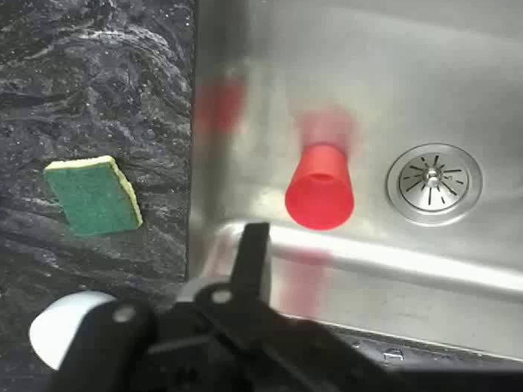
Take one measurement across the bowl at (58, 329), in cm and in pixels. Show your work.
Real size ≈ 9.5 cm
Edges: (37, 355), (88, 291)
Size in pixels = √((88 - 37)² + (355 - 291)²) = 82 px
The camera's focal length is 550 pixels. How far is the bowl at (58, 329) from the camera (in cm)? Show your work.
Distance from the camera = focal length × real size / size in pixels = 550 × 9.5 / 82 = 63.7 cm
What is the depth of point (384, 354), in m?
0.64
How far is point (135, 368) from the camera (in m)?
0.10
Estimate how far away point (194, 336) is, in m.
0.11
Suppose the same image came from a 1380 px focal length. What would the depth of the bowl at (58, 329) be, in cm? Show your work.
Distance from the camera = focal length × real size / size in pixels = 1380 × 9.5 / 82 = 159.9 cm
